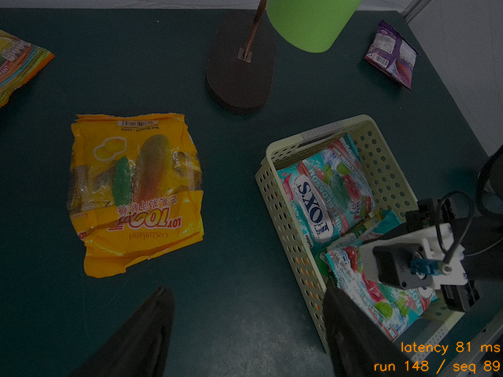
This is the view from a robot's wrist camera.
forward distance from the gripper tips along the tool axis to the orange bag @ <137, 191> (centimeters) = 16.0
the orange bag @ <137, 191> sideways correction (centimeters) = left: 13.2
